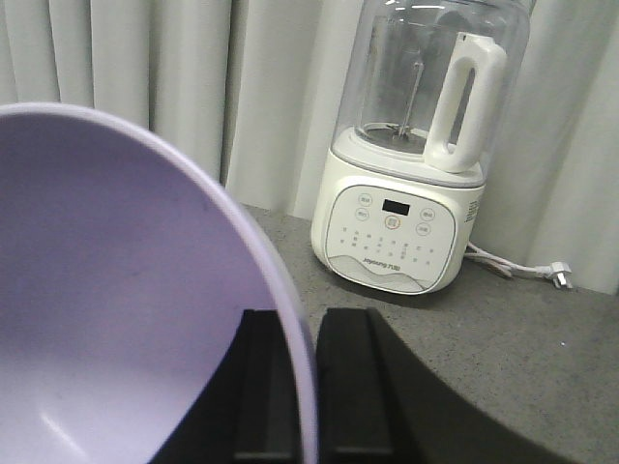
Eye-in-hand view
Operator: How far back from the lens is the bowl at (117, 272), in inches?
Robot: Its depth is about 5.9 in.
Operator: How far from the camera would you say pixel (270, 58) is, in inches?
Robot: 27.9 in or so.
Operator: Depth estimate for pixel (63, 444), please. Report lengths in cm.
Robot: Pixel (63, 444) sits about 14.7 cm away.
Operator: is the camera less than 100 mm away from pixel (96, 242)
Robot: no
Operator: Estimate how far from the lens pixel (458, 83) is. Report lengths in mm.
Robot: I'd say 549 mm.
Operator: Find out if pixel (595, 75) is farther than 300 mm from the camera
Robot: yes
